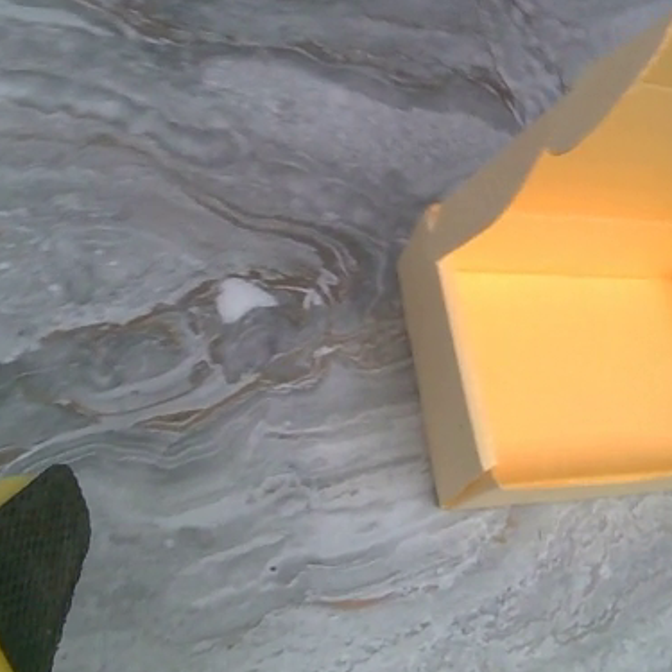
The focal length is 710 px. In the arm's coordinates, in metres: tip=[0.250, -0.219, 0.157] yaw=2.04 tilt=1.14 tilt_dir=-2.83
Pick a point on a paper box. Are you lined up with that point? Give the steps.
Paper box: at (601, 350)
Going straight down, the gripper lands at: (260, 668)
Offset right in the picture ~ 0.131 m
Offset up in the picture ~ 0.126 m
Picture right, in the arm's axes = (cos(yaw), sin(yaw)) = (cos(2.04), sin(2.04)) = (-0.452, 0.892)
Picture up, in the arm's axes = (-sin(yaw), cos(yaw)) = (-0.892, -0.452)
Move = offset right * picture right + offset up * picture up = 0.131 * (-0.452, 0.892) + 0.126 * (-0.892, -0.452) = (-0.172, 0.060) m
Target = tip + move = (0.250, -0.219) + (-0.172, 0.060) = (0.078, -0.159) m
Distance to move = sqrt((-0.172)**2 + 0.060**2) = 0.182 m
Lined up (within 0.02 m)? 0.182 >= 0.02, so no
